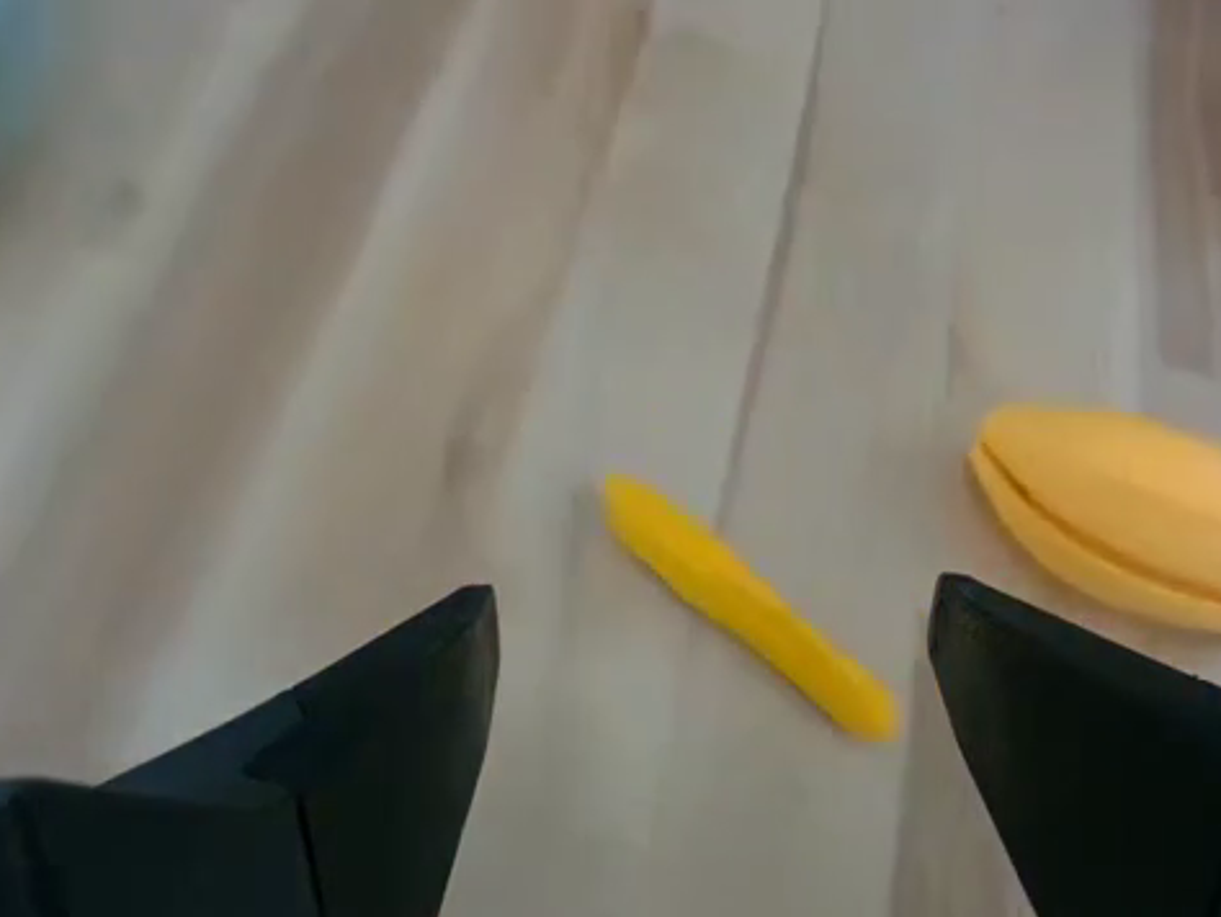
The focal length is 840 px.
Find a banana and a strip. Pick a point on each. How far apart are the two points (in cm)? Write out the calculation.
Banana: at (1209, 511), depth ≈ 14.7 cm
Strip: at (743, 611), depth ≈ 15.3 cm
Offset in the image plane ≈ 8.4 cm
Depth offset = 15.3 - 14.7 = 0.6 cm
Distance = √(offset in the image plane² + depth offset²) = √(8.4² + 0.6²) = 8.4 cm
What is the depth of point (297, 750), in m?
0.063
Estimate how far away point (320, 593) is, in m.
0.152
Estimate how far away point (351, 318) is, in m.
0.172
